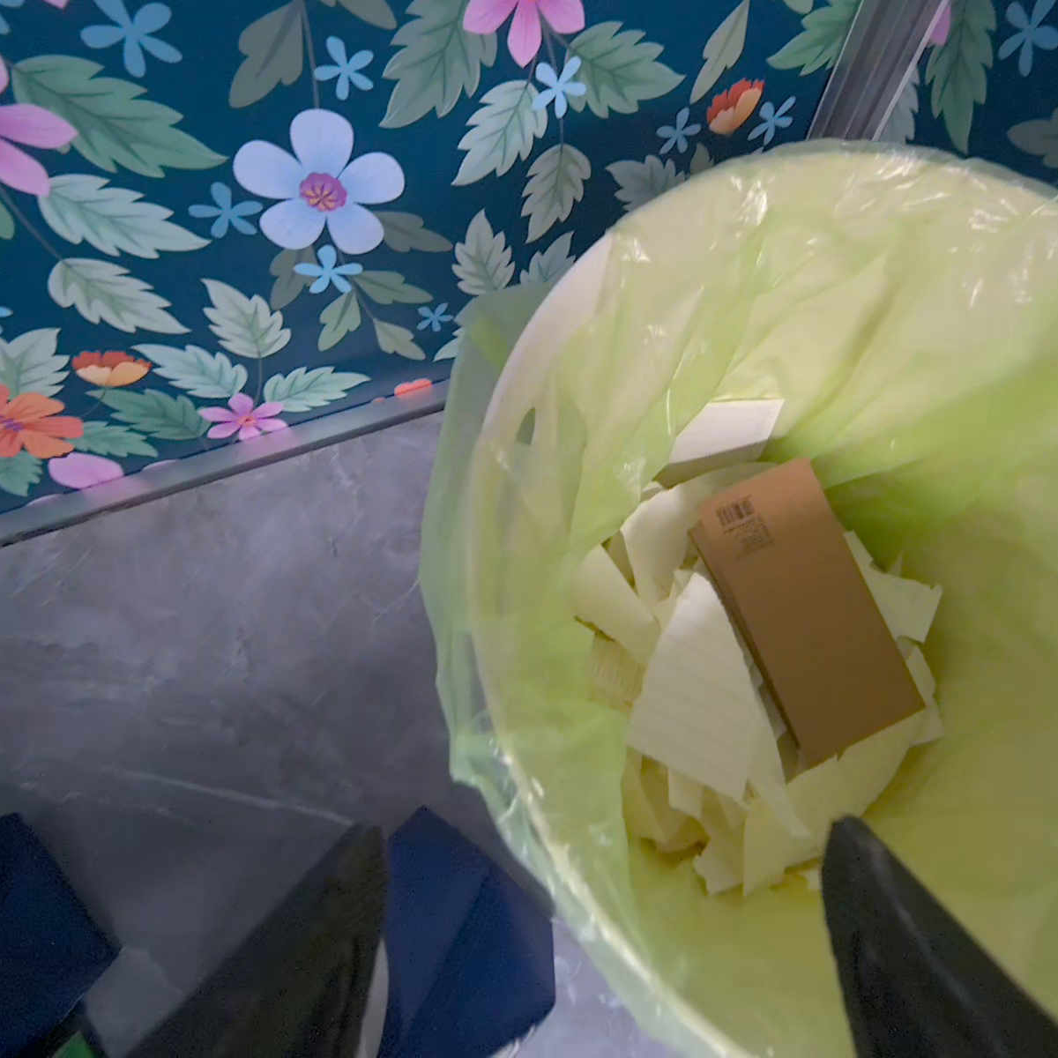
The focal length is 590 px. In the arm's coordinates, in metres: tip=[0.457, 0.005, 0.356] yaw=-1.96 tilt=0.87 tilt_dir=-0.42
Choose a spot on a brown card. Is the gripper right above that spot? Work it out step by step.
Brown card: at (807, 614)
Going straight down, the gripper lands at: (587, 836)
Error right in the picture ≈ 0.118 m
Error up in the picture ≈ 0.088 m
Picture right, in the arm's axes = (cos(yaw), sin(yaw)) = (cos(-1.96), sin(-1.96)) = (-0.379, -0.925)
Picture up, in the arm's axes = (-sin(yaw), cos(yaw)) = (0.925, -0.379)
Move = error right × picture right + error up × picture up = 0.118 × (-0.379, -0.925) + 0.088 × (0.925, -0.379) = (0.037, -0.143) m
Goal = tip + move = (0.457, 0.005) + (0.037, -0.143) = (0.494, -0.138) m
Distance to move = √(0.037² + (-0.143)²) = 0.148 m
Lined up (within 0.02 m)? 0.148 ≥ 0.02, so no
